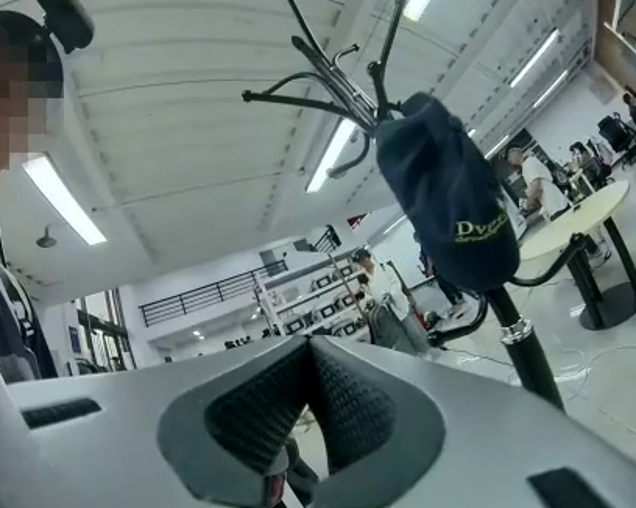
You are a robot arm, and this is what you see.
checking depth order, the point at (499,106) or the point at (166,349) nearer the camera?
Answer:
the point at (499,106)
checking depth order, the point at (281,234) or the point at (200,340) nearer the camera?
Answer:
the point at (281,234)
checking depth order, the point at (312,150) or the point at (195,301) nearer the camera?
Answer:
the point at (312,150)
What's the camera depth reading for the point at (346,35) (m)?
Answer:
1.34m
